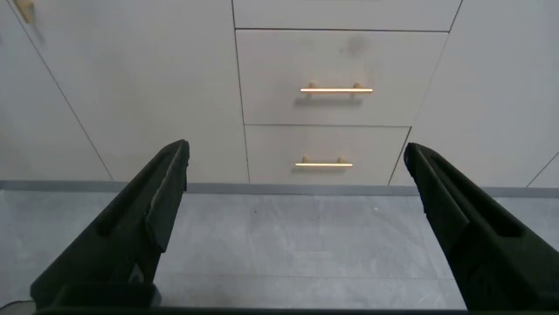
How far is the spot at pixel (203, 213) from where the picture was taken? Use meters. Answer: 0.858 m
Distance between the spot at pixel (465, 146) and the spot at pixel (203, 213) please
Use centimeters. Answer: 76.5 cm
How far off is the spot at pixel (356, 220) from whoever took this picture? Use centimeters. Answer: 84.1 cm
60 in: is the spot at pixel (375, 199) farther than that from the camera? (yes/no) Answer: no
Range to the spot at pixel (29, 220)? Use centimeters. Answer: 84.5 cm
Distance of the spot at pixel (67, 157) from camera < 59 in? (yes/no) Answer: yes
